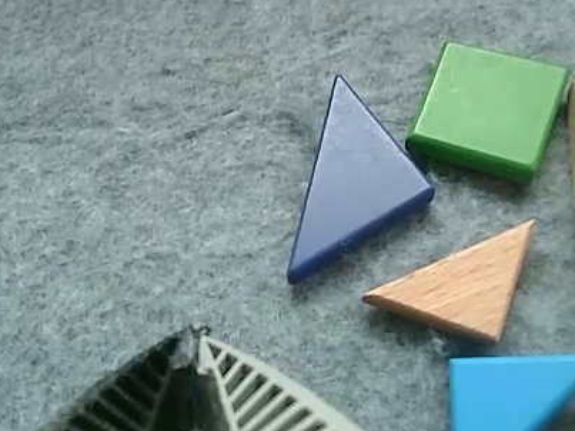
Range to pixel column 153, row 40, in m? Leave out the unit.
0.221
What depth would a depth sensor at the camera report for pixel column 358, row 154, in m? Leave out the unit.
0.183
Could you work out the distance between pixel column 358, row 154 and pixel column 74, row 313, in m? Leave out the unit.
0.093
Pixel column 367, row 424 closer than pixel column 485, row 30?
yes
